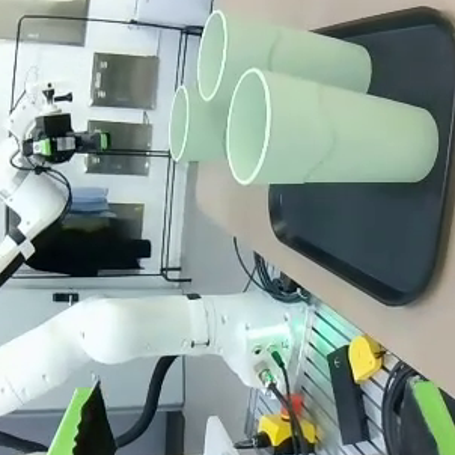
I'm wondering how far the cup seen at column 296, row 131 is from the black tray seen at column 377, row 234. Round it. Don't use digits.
eighteen centimetres
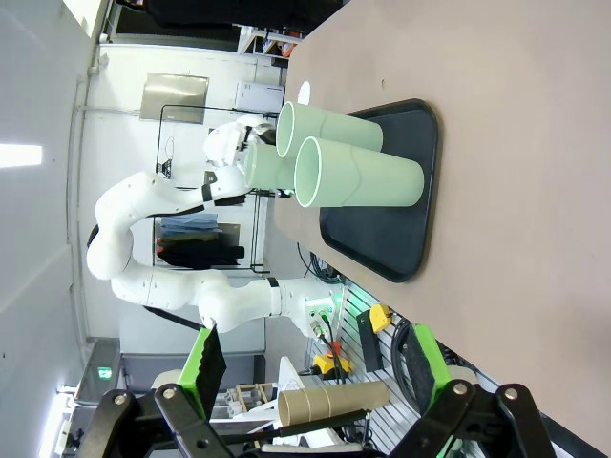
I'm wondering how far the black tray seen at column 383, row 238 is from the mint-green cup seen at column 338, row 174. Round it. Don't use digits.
nineteen centimetres
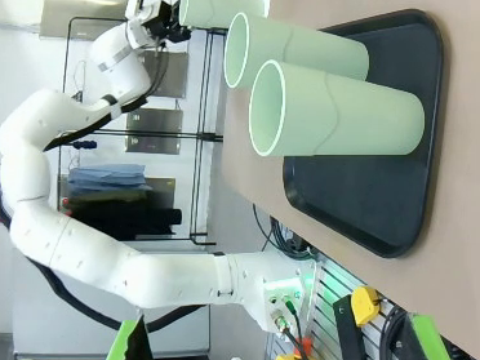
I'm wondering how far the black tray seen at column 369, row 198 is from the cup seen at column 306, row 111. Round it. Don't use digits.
nineteen centimetres
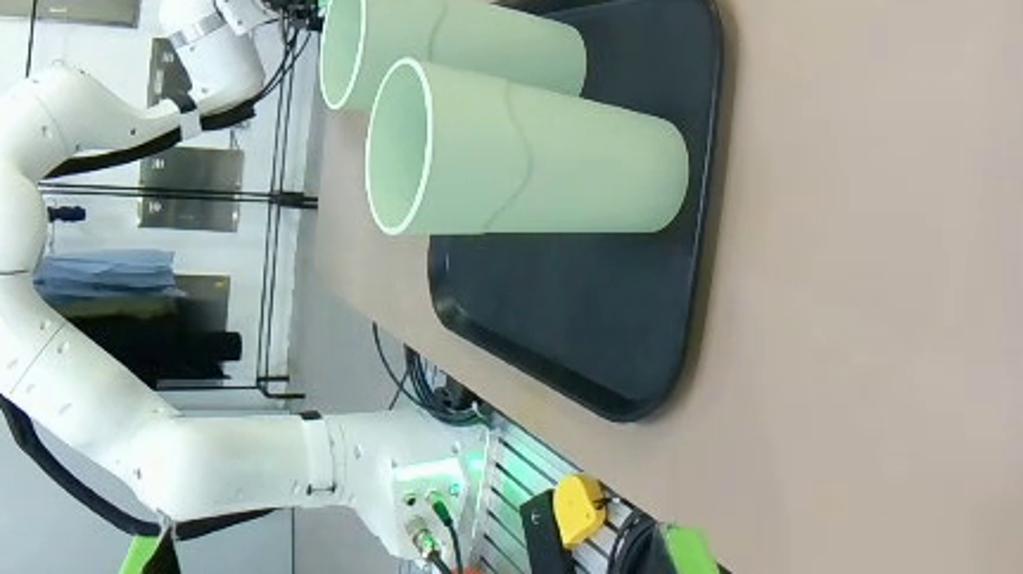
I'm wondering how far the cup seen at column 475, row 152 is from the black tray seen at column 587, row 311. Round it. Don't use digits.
nineteen centimetres
